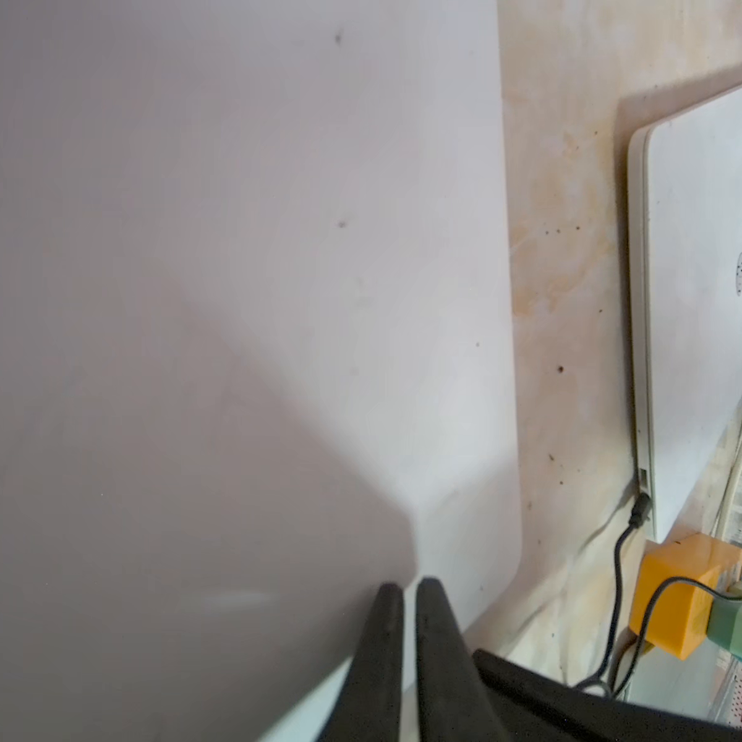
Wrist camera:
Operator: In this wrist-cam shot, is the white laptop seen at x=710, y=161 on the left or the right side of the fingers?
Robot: right
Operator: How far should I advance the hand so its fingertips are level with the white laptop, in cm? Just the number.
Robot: 16.4
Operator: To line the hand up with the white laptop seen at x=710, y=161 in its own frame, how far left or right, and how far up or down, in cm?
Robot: 15.2 to the right / 8.1 up
